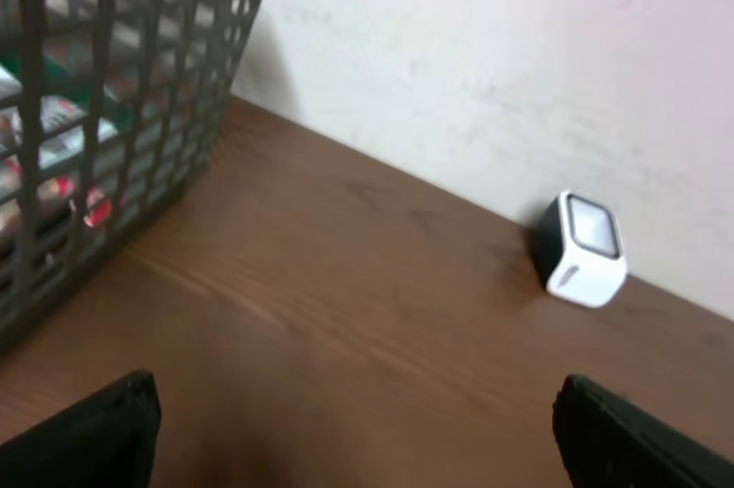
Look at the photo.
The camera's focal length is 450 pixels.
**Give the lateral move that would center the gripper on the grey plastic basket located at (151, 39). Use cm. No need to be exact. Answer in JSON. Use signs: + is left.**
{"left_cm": 10}

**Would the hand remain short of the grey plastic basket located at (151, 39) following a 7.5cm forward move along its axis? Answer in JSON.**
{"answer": true}

